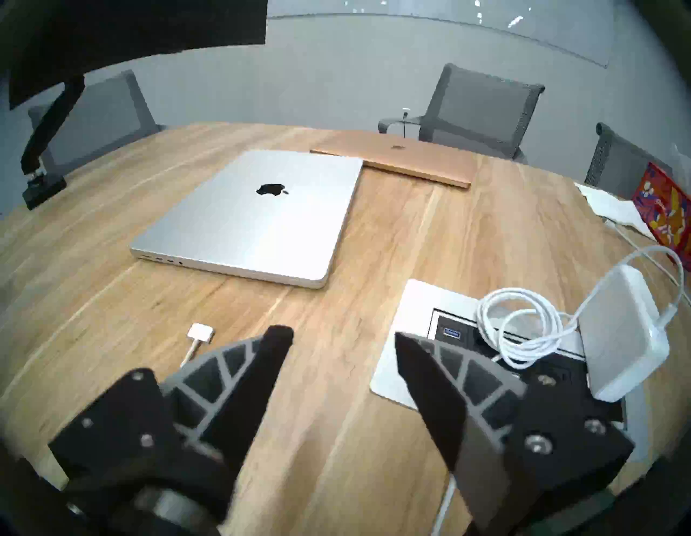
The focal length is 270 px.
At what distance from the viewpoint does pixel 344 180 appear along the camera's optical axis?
0.385 m

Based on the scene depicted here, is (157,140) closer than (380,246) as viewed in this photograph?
No

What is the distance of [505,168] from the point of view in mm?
524

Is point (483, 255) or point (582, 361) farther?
point (483, 255)

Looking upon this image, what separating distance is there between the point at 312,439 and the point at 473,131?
1.213m

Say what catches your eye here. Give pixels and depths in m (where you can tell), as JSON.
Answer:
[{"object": "recessed outlet plate", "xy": [411, 310], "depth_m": 0.229}, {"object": "white power brick", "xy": [622, 336]}]

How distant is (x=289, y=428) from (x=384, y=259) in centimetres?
18.4

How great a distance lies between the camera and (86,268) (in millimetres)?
252

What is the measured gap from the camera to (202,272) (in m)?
0.256

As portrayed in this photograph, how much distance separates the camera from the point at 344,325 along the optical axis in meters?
0.216

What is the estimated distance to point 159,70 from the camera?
1.601m

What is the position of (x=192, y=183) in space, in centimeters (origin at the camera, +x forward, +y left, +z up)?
(40.9, 24.5, 12.9)

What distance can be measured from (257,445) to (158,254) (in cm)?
21.0

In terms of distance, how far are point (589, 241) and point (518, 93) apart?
0.844 metres

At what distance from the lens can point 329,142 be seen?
1.756 ft

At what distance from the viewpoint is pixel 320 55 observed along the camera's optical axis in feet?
6.579

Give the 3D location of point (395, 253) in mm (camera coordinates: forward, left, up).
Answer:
(289, -59, 10)

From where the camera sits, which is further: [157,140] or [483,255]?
[157,140]
